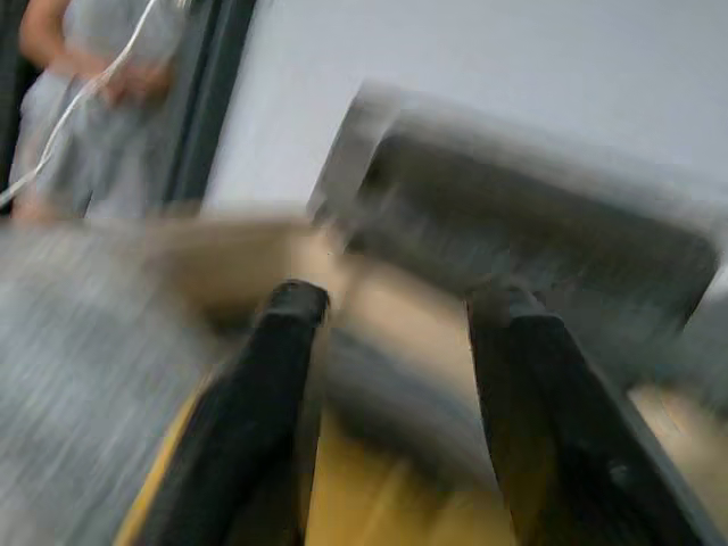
Along the camera's viewing axis, the spot at (x=138, y=124) is 103.4 cm out.
The distance of the spot at (x=138, y=124) from the spot at (x=145, y=157) is about 8.0 cm.
Looking through the camera, the spot at (x=48, y=97) is about 95.4 cm away.
Between the spot at (x=145, y=157) and the spot at (x=171, y=134), the nearer to the camera turns out to be the spot at (x=171, y=134).
Relative to the camera, the spot at (x=176, y=198) sits at a depth of 83.6 cm.
Relative to the camera, the spot at (x=170, y=40) sits at a depth of 94.3 cm.
The distance between the lens and the spot at (x=104, y=170) is 106.0 cm.
